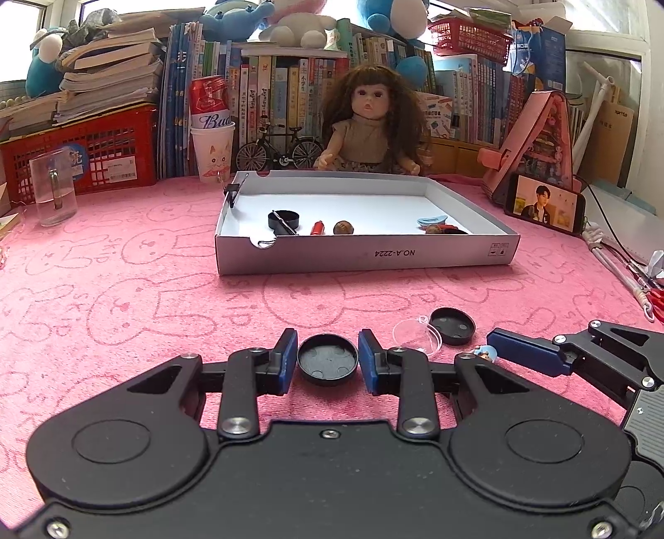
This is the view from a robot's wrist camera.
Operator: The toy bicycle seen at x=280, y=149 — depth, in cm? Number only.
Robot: 57.4
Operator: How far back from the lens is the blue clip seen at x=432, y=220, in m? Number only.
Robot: 0.371
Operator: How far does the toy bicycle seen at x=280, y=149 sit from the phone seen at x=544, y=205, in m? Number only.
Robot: 0.508
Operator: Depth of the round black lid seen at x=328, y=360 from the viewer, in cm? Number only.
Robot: 16.2
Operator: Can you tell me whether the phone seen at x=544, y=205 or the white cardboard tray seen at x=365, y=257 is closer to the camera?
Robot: white cardboard tray
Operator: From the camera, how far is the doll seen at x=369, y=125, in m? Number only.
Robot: 0.500
